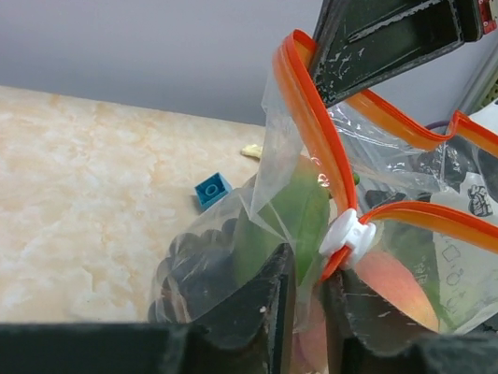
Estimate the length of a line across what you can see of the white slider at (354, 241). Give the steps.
Real size ≈ 1.4 cm
Opposite edges: (328, 228), (370, 249)
Size in the image = √((370 - 328)² + (249 - 228)²) = 47 px
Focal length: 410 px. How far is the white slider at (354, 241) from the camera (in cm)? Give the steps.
Distance from the camera = focal length × real size / size in the image = 410 × 1.4 / 47 = 12.2 cm
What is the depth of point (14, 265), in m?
0.31
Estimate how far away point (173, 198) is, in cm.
42.7
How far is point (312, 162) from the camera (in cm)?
14.5
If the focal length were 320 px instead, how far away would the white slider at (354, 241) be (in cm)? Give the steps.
Distance from the camera = focal length × real size / size in the image = 320 × 1.4 / 47 = 9.5 cm
